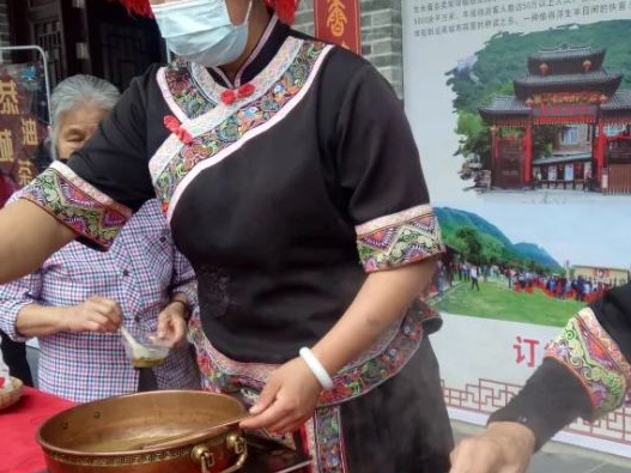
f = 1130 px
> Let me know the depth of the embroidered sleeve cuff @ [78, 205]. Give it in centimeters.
178.6 cm
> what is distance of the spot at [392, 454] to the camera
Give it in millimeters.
1790 mm
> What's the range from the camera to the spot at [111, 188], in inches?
70.9 in
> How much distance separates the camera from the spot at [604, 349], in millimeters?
1345 mm
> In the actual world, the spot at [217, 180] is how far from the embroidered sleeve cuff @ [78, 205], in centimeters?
27.6 cm
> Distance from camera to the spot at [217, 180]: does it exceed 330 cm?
Nope
